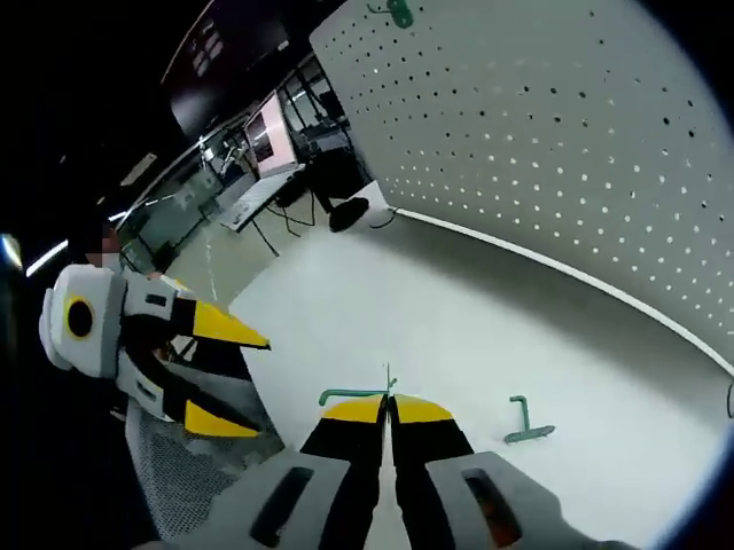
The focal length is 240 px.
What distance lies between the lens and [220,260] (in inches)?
122.14

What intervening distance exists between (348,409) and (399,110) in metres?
0.318

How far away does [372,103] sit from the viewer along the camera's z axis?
27.2 centimetres

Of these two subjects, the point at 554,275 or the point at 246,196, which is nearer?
the point at 554,275

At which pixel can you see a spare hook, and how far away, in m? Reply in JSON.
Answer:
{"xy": [526, 424], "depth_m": 0.150}

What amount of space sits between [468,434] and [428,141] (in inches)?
12.72

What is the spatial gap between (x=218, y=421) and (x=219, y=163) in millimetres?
6056

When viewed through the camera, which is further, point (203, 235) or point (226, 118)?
point (203, 235)

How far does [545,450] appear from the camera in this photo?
13.0cm

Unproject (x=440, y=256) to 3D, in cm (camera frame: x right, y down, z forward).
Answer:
(8.3, -3.6, 33.1)

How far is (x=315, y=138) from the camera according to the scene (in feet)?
8.155

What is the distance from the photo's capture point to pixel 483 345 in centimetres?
22.4

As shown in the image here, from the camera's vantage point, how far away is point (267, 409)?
25.8cm

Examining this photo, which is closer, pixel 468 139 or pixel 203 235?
pixel 468 139

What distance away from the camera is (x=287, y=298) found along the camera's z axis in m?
0.399

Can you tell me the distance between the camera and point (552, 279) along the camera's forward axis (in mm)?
235

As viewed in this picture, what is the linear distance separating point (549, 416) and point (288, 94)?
20.064ft

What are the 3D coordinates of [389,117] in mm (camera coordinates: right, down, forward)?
(10, -223, 275)
